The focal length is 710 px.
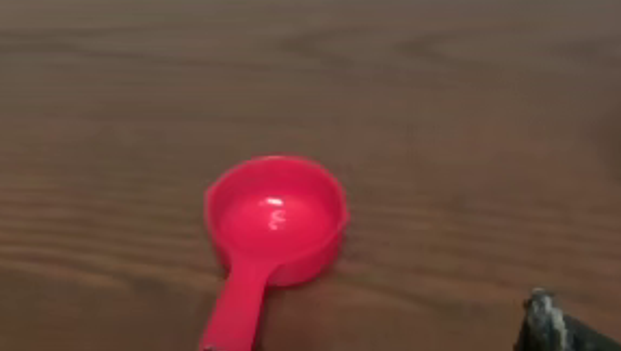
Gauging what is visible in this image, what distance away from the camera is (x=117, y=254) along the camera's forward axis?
34.0cm

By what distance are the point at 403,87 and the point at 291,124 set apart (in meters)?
0.08

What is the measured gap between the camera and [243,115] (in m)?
0.44

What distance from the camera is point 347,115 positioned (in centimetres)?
44.3

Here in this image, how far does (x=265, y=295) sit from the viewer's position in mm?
324

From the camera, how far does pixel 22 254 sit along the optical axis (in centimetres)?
33.7

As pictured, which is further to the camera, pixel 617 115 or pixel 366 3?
pixel 366 3

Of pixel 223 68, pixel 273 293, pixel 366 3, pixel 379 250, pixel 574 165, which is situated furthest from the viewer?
pixel 366 3

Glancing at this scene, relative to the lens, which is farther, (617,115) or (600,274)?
(617,115)

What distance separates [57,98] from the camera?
0.45 metres

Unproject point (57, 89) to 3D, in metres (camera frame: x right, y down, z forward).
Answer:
(-0.175, -0.059, 0.464)

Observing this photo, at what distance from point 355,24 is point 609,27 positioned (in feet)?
0.58

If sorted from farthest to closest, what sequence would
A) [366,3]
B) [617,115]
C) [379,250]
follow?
[366,3], [617,115], [379,250]

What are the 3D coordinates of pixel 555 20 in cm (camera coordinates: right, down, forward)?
(17.8, -11.6, 54.9)

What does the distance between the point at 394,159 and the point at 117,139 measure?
16.3 centimetres

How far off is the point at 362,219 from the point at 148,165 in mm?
125

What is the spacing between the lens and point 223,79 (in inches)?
18.74

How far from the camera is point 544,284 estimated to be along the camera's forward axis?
1.105 feet

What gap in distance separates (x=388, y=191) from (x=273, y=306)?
99mm

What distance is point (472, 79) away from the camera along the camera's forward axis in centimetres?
47.8

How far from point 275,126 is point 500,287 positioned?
161 millimetres

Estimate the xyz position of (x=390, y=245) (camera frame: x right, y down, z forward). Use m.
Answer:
(0.036, 0.033, 0.353)
